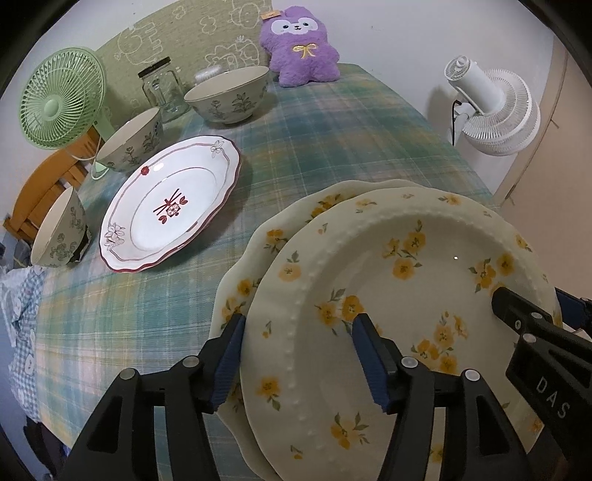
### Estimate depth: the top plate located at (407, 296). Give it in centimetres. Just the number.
12.8

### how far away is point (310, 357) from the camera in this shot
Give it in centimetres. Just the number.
10.5

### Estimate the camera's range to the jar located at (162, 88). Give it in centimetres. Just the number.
28.0

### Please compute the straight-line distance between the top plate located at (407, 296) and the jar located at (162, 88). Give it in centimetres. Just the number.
49.6

